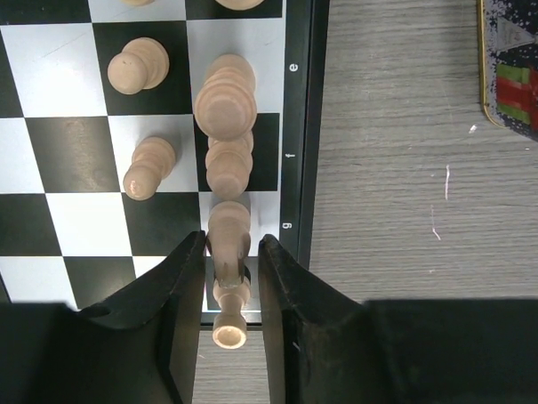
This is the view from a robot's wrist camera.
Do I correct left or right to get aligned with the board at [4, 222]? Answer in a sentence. To line up with the board at [4, 222], the gripper must shift left.
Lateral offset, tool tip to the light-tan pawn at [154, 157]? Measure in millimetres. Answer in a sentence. Lining my fingers up with the light-tan pawn at [154, 157] takes a sideways move of 26 mm left.
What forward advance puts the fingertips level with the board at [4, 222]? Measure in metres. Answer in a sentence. The forward distance from the fingertips along the gripper's pointing direction to the board at [4, 222] is 0.014 m.
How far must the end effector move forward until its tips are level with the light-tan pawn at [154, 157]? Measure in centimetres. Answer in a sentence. Moving straight along its axis, the tool tip reaches the level of the light-tan pawn at [154, 157] after 1.5 cm.
